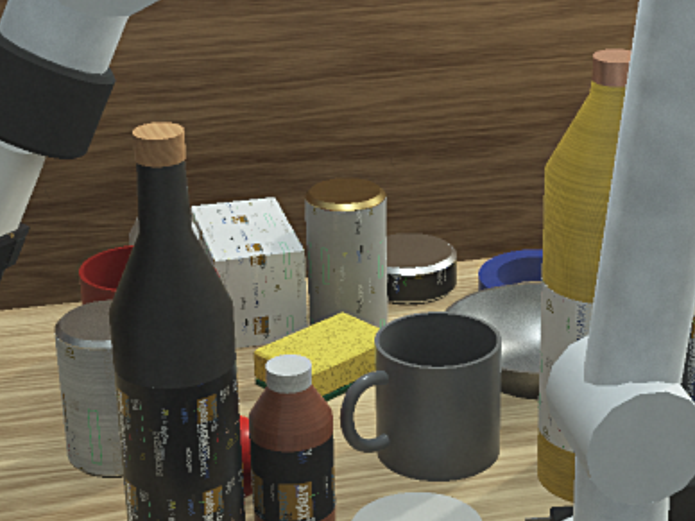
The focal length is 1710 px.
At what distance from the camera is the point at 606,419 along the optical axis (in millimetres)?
981

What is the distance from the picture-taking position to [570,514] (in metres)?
1.14

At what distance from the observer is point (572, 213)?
1.10 m

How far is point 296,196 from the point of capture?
5.812ft

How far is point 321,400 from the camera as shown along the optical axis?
1.13 m

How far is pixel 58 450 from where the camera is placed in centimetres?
127.2

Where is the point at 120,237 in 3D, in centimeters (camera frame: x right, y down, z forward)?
(-23.0, -2.4, 175.0)

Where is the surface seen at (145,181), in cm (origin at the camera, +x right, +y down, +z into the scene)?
(-11.8, -4.6, 101.1)

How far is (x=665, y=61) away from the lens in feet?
3.02

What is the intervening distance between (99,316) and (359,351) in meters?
0.22

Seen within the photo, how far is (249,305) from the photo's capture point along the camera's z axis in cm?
140.3

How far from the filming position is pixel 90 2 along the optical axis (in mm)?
847

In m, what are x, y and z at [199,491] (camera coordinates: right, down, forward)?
(-0.092, 0.144, 1.070)
